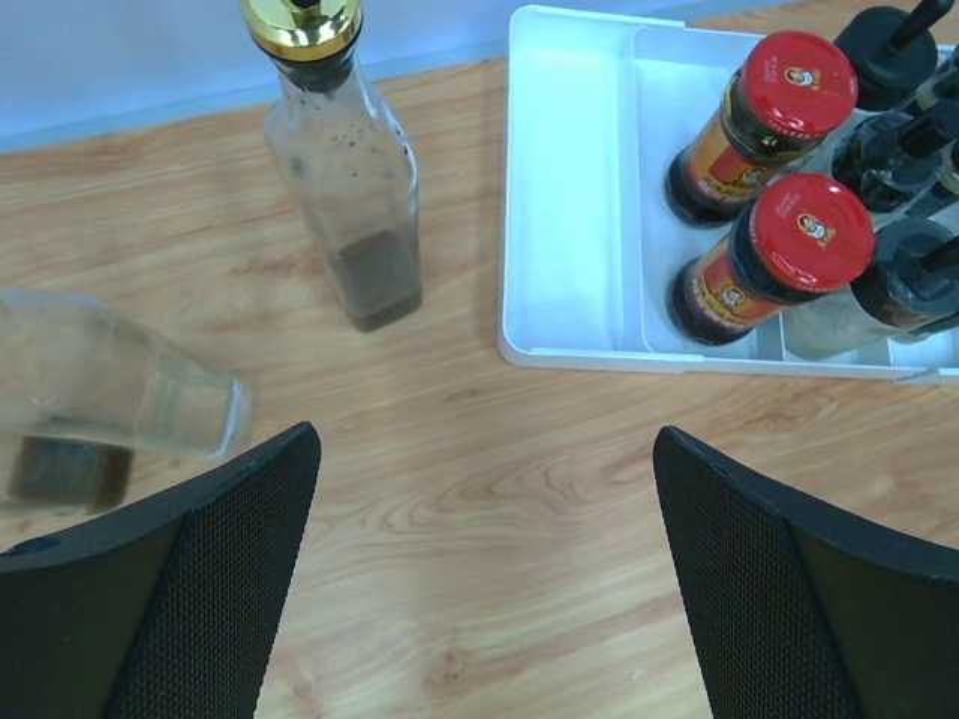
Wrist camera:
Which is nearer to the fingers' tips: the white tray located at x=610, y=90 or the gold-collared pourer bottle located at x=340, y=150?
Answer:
The gold-collared pourer bottle
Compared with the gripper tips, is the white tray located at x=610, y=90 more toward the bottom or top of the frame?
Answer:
Top
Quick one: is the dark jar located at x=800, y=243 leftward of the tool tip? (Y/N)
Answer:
N
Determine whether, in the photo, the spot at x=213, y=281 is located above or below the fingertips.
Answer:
Above
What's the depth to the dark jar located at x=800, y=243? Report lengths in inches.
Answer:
12.0 inches
